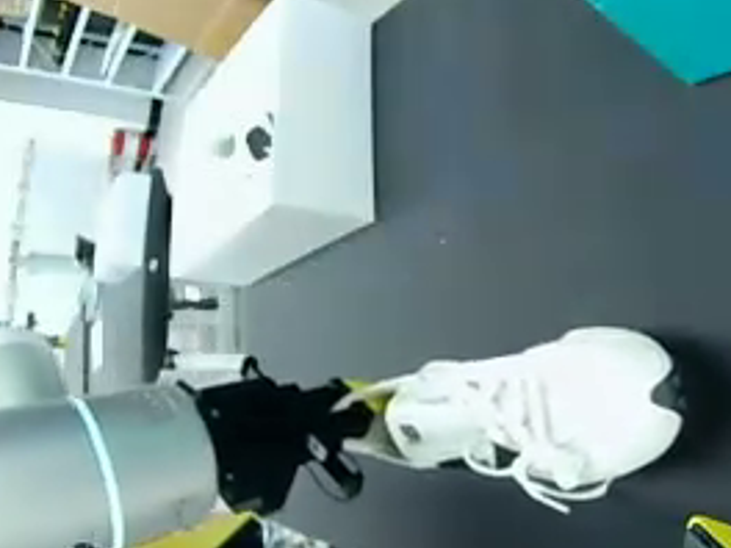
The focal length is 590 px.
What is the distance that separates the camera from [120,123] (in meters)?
4.92

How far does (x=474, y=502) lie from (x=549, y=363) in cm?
23.7

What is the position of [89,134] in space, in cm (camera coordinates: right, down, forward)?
(-254.2, -127.9, 483.0)

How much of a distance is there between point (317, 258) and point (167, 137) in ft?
14.65

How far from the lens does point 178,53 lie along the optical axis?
14.650 feet

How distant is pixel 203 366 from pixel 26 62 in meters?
4.09

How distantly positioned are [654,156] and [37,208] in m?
5.08

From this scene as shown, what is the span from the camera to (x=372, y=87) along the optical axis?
0.75 m

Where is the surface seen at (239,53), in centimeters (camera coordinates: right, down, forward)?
(-19.7, -32.7, 82.4)

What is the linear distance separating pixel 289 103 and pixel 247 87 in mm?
252

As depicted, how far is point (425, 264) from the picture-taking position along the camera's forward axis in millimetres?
625

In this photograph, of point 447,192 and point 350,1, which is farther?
point 350,1

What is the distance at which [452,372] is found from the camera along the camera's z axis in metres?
0.40

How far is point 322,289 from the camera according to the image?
31.24 inches

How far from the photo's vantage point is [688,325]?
1.225 ft

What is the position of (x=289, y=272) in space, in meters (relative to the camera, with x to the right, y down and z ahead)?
(-0.115, -0.003, 0.882)

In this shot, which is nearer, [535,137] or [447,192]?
[535,137]

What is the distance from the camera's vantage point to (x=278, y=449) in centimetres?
39.4

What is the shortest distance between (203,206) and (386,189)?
16.35 inches

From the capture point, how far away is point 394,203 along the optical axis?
68.0 cm

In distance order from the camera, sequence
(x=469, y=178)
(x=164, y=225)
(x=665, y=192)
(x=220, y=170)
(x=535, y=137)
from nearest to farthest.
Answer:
(x=665, y=192) < (x=535, y=137) < (x=469, y=178) < (x=220, y=170) < (x=164, y=225)

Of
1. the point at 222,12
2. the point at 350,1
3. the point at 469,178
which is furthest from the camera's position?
the point at 222,12

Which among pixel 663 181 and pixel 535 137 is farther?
pixel 535 137
